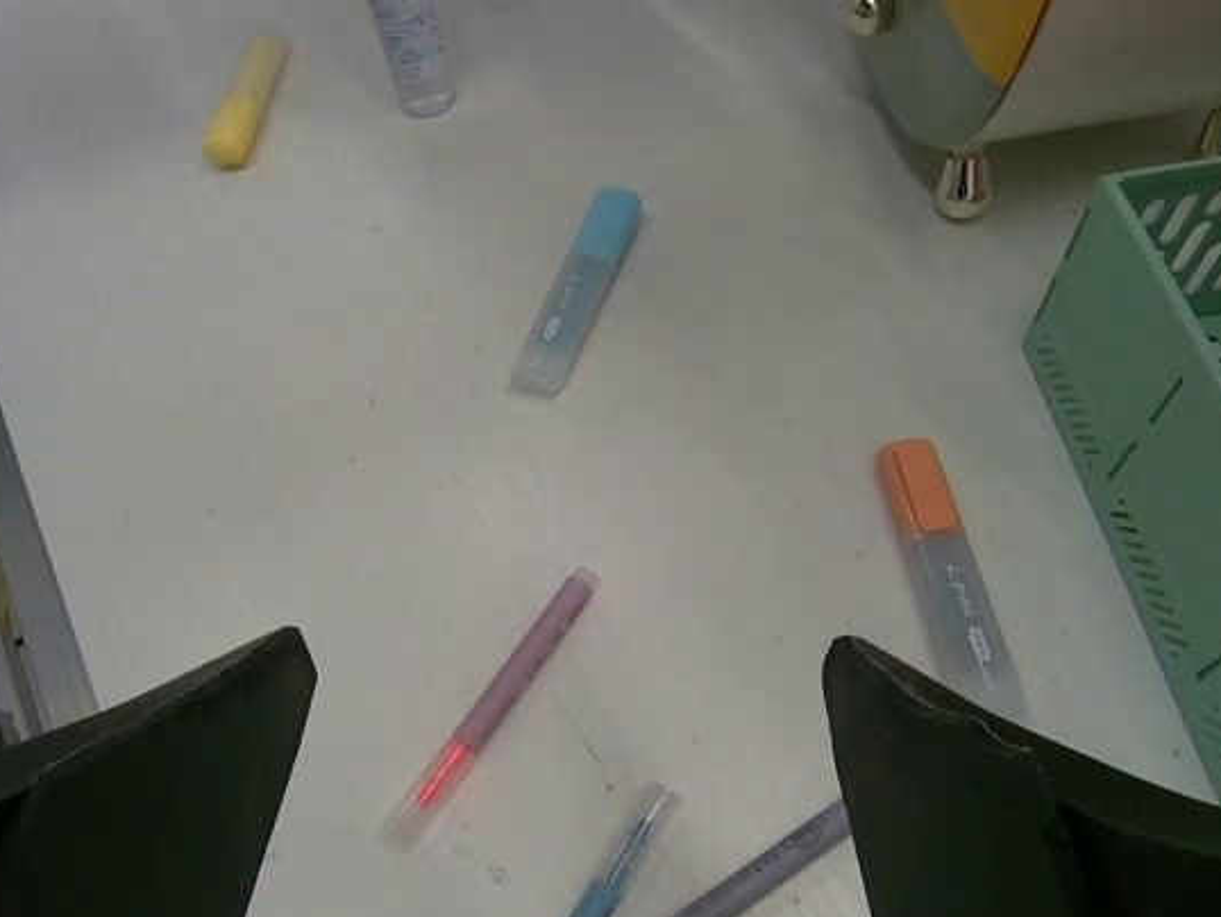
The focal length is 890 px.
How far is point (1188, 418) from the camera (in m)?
0.28
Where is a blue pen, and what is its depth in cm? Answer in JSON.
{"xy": [613, 216], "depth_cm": 42.2}
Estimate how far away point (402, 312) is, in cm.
43.1
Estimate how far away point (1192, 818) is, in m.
0.08
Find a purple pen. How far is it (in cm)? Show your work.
Pixel: (482, 720)
Endpoints: (395, 841), (590, 573)
Apparent span = sqrt((590 - 395)^2 + (841 - 573)^2) = 331 px
Physical span: about 12.1 cm
Distance from the camera = focal length * physical span / apparent span = 890 * 12.1 / 331 = 32.5 cm
